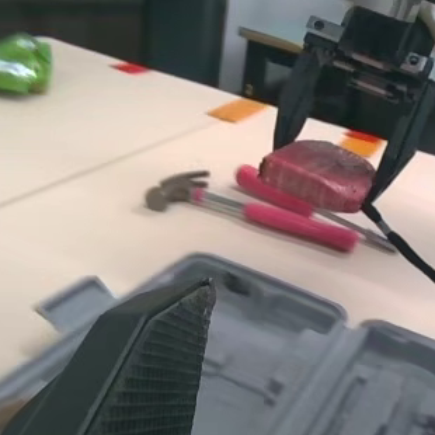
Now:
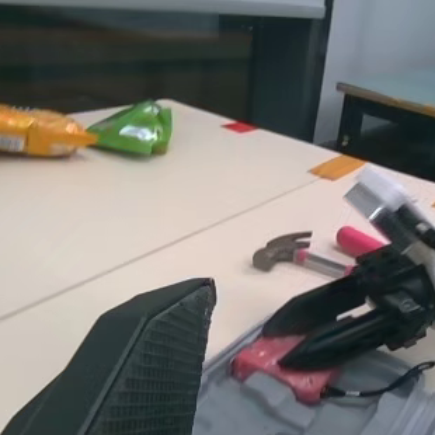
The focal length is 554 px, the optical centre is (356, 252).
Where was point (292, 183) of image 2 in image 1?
[189, 124]
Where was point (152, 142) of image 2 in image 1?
[28, 79]
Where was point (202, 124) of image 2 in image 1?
[88, 63]
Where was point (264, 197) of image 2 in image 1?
[162, 139]
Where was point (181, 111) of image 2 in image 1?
[64, 49]
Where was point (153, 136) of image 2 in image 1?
[30, 73]
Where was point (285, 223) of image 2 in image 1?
[180, 163]
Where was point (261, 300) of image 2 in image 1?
[157, 241]
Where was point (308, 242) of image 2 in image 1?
[205, 181]
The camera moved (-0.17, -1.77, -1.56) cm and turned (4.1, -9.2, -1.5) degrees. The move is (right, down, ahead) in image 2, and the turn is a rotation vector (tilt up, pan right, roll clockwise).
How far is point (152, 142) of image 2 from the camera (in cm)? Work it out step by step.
Same point in image 1: (28, 79)
Lens distortion: too large to triangulate
Estimated depth ≈ 67.0 cm
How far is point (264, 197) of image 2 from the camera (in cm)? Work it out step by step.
Same point in image 1: (162, 139)
Lens distortion: small
Corrected for the turn = (162, 139) rotated by (-4.1, 9.2, 1.5) degrees = (261, 180)
Shift in y = 180 − 197 = -17 px
Pixels from centre = 180 − 252 = -72 px
Depth = (focal length × move down − pixels from centre × move ahead) ÷ shift = (554 × (-1.77) − (-72) × (-1.56)) ÷ (-17) = (-980.58 − 112.32) ÷ (-17) = -1092.9 ÷ (-17) = 64.3 cm
